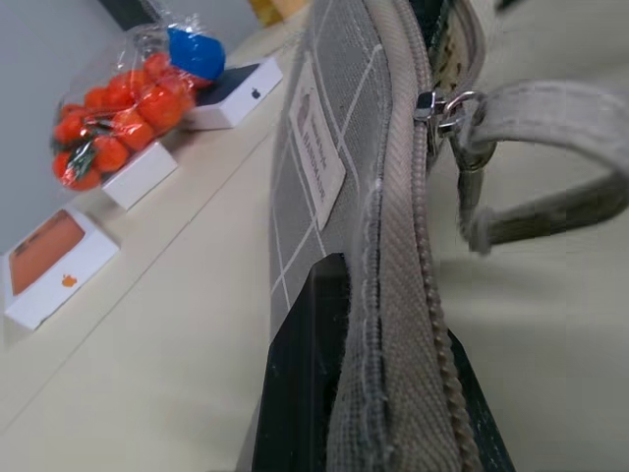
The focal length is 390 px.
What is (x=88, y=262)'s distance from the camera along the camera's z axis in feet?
1.09

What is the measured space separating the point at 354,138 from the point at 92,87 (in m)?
0.43

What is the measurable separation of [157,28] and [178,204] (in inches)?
8.28

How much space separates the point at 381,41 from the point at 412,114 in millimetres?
25

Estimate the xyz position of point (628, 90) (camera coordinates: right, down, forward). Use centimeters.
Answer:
(12.9, -6.1, 15.7)

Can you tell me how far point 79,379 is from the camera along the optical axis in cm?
23.6

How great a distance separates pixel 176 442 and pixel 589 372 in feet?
0.50

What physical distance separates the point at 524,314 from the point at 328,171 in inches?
2.99

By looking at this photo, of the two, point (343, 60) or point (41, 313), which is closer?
point (343, 60)

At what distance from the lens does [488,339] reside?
0.12 meters

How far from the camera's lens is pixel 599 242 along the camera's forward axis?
0.12 meters

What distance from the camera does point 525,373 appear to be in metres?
0.11

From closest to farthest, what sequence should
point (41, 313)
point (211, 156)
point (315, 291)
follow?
point (315, 291) < point (41, 313) < point (211, 156)

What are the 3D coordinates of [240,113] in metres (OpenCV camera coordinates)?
(-0.079, -0.133, 0.413)

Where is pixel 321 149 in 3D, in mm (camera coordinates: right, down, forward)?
(2, -27, 119)

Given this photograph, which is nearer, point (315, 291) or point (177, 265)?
point (315, 291)

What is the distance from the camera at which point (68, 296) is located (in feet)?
1.07

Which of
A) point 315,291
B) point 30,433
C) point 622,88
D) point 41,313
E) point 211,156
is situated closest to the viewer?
point 315,291

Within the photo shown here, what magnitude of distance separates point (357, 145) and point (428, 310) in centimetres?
4.9

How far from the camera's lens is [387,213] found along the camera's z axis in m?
0.07

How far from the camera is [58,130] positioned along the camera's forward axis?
377 mm

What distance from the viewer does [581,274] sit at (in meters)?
0.12

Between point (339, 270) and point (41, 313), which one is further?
point (41, 313)
